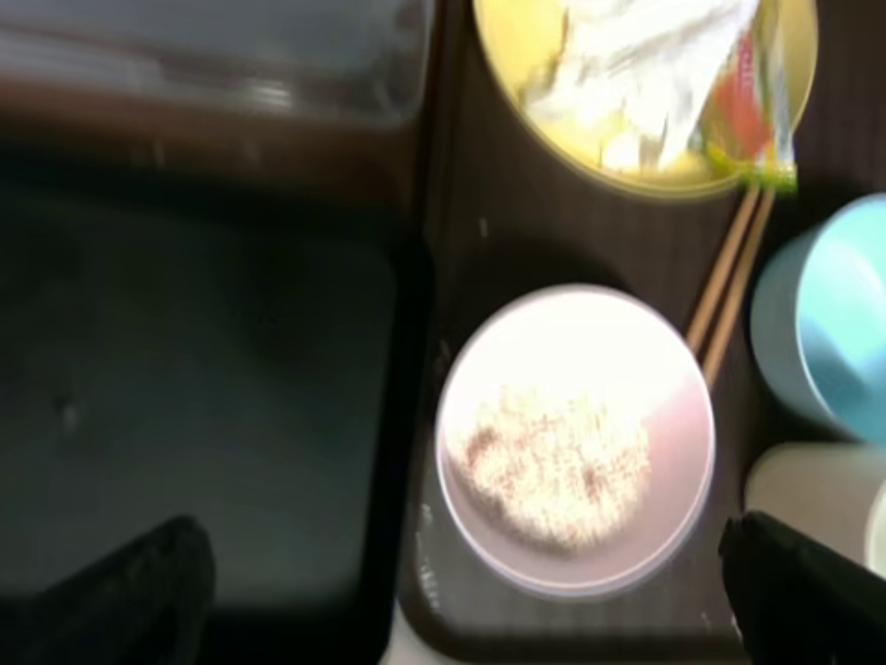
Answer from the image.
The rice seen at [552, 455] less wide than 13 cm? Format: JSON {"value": true}
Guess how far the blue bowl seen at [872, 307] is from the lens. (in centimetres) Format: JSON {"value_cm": 32.6}
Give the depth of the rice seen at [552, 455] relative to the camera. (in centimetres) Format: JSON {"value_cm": 26.6}
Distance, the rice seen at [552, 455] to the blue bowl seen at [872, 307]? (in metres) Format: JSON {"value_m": 0.206}
